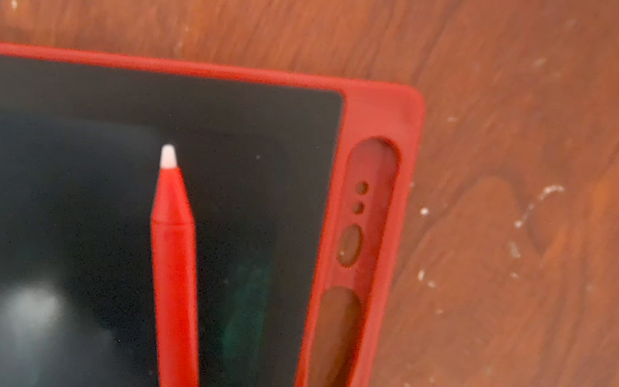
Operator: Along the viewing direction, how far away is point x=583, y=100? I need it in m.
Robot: 0.093 m.
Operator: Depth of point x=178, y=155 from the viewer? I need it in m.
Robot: 0.077 m.
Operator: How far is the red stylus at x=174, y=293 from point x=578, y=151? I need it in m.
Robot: 0.083 m.
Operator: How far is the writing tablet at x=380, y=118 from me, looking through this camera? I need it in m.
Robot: 0.085 m.
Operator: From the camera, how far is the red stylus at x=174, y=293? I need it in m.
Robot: 0.074 m.
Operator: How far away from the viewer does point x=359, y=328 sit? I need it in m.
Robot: 0.095 m.
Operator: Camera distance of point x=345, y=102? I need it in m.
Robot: 0.082 m.
